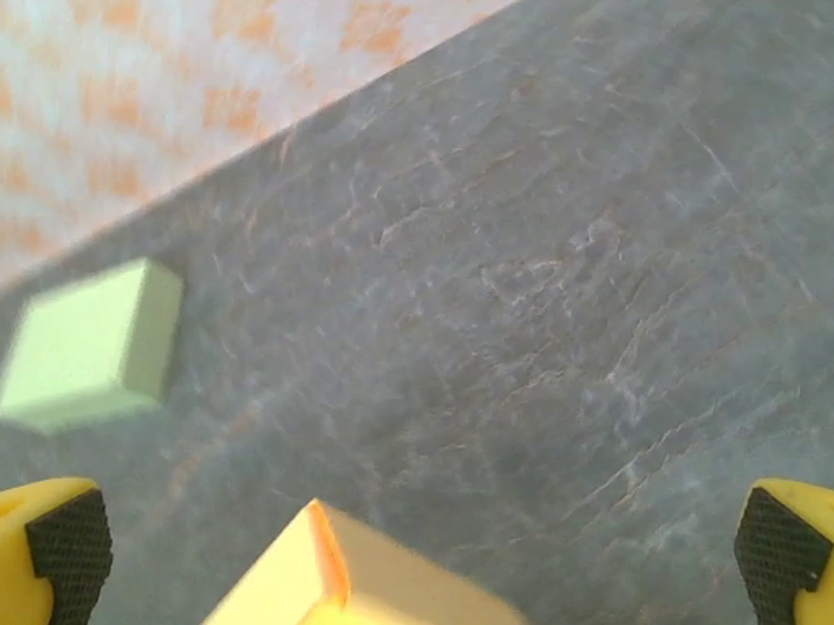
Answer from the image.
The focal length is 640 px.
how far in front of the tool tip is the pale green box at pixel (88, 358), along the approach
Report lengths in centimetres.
around 32.1 cm
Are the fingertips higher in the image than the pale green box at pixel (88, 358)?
no
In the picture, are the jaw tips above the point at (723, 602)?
yes
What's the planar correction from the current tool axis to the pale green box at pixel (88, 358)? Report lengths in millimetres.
left 243 mm, down 192 mm
